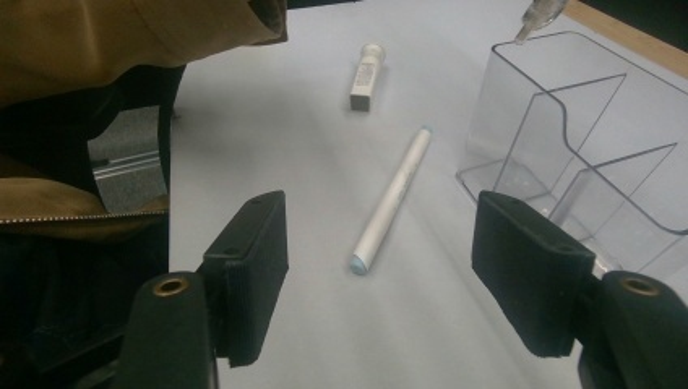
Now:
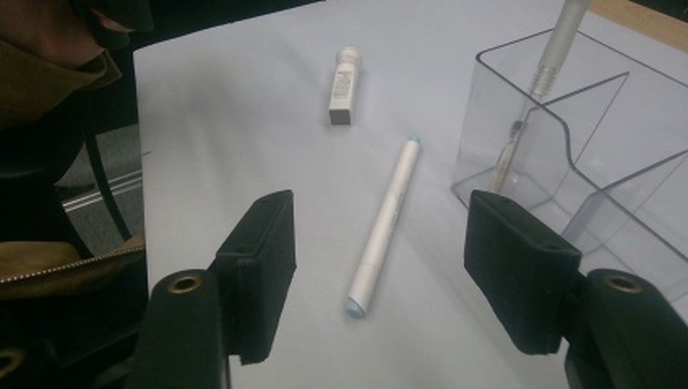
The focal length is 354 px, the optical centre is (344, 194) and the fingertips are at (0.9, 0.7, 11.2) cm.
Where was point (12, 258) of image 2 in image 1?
[53, 196]
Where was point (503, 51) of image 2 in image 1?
[518, 45]
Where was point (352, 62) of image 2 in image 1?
[376, 56]
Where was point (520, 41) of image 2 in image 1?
[535, 38]
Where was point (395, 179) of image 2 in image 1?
[406, 161]
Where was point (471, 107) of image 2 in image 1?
[483, 95]
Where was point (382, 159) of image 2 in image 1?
[395, 144]
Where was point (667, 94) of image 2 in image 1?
[659, 93]
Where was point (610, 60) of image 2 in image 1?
[611, 62]
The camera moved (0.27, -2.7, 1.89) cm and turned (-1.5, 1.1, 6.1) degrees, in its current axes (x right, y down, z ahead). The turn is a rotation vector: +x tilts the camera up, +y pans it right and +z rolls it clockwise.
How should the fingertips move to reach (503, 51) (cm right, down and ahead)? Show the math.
In image 1: (518, 45)
Lens distortion: small
With the camera's turn undone = (518, 45) rotated by (1.5, -1.1, -6.1) degrees = (494, 18)
Shift in y = 18 - 51 = -33 px
Pixels from centre = 18 - 194 = -176 px
Depth = (focal length * move down - pixels from centre * move ahead) / shift = (354 * (-2.7) - (-176) * 1.89) / (-33) = (-955.8 - (-332.64)) / (-33) = -623.16 / (-33) = 18.9 cm
Right of the camera = (x - centre x) * depth / focal length = (503 - 344) * 18.9 / 354 = 8.5 cm
Down from the camera = (y - centre y) * depth / focal length = (51 - 194) * 18.9 / 354 = -7.6 cm
From the fingertips = (right, down, depth) - fingertips = (8.5, -7.6, 18.9) - (0.9, 0.7, 11.2) = (7.6, -8.3, 7.7) cm
Is that point where the fingertips would close? no
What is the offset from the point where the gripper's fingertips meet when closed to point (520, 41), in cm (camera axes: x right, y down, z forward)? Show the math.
In image 1: (535, 38)
Lens distortion: small
With the camera's turn undone = (535, 38) rotated by (1.5, -1.1, -6.1) degrees = (511, 9)
Shift in y = 9 - 41 = -32 px
Pixels from centre = 9 - 194 = -185 px
Depth = (focal length * move down - pixels from centre * move ahead) / shift = (354 * (-2.7) - (-185) * 1.89) / (-32) = (-955.8 - (-349.65)) / (-32) = -606.15 / (-32) = 18.9 cm
Right of the camera ≈ 9.5 cm
Down from the camera ≈ -8.3 cm
From the fingertips = (right, down, depth) - fingertips = (9.5, -8.3, 18.9) - (0.9, 0.7, 11.2) = (8.6, -9.0, 7.7) cm
Is that point where the fingertips would close? no
